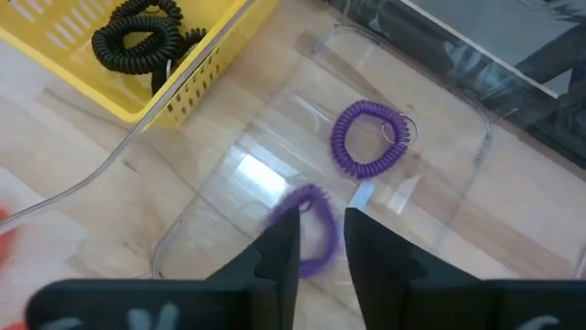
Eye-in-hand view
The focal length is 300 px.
The distance from the camera to the blurred purple keychain at 316,206 comes out to 19 centimeters.
The blurred purple keychain at 316,206 and point 95,274 sit about 14 centimeters from each other.
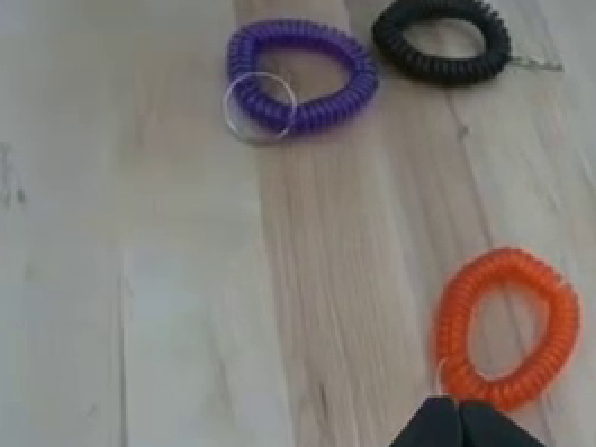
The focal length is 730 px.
The distance from the camera to the red keychain at 509,329 comes out to 23 centimeters.
Point 37,25 and the red keychain at 509,329 sit about 19 centimeters from each other.
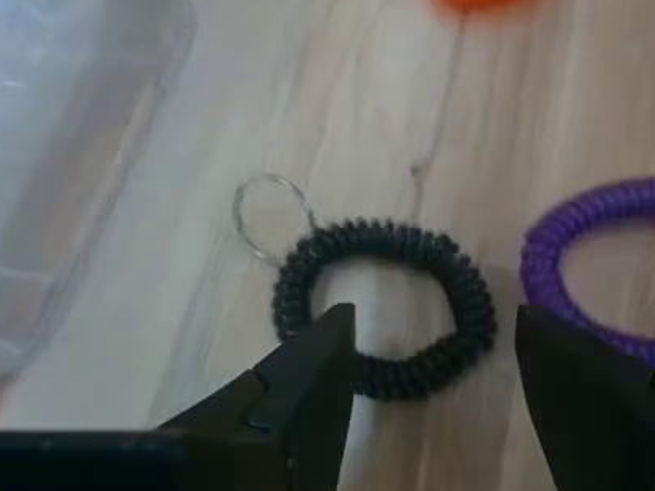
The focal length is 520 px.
The distance from the camera to the black keychain at 384,307 comes out to 14 centimeters.
The black keychain at 384,307 and point 631,190 sit about 7 centimeters from each other.
